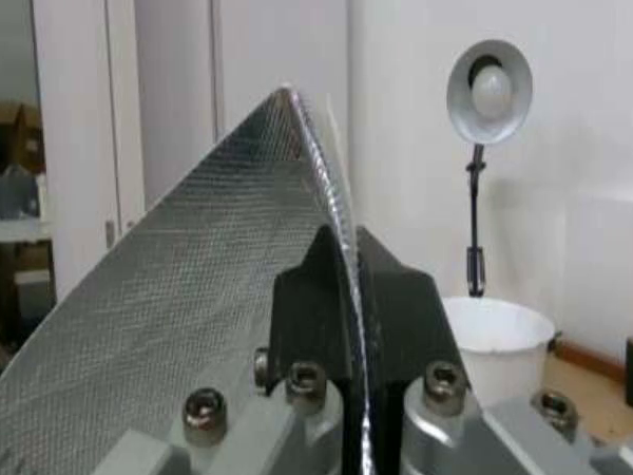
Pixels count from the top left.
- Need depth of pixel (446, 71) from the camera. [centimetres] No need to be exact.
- 123 centimetres
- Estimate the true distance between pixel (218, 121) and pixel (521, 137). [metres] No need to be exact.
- 0.70 metres
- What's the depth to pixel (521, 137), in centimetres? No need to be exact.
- 107 centimetres
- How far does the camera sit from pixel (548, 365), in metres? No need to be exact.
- 0.93 metres
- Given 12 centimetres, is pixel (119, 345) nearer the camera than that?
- no
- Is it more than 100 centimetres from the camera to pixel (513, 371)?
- no
